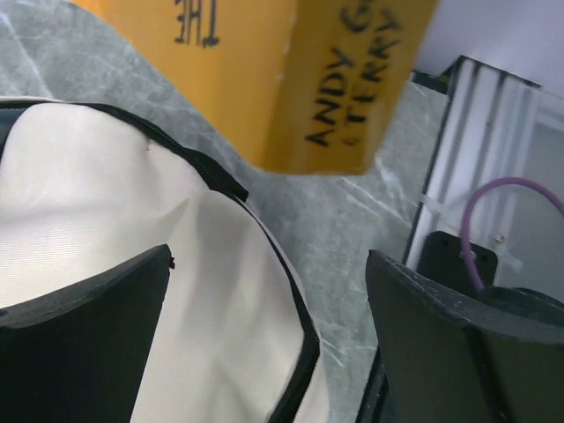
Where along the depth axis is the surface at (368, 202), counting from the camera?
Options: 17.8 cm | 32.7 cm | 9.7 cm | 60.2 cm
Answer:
32.7 cm
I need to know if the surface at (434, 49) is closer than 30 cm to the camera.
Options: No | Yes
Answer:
No
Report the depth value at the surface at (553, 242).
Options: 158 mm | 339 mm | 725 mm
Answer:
339 mm
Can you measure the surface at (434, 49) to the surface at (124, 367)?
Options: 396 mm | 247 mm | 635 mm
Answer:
396 mm
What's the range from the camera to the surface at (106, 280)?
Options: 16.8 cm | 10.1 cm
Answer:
10.1 cm
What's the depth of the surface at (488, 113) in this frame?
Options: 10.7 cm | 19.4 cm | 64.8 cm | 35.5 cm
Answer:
35.5 cm
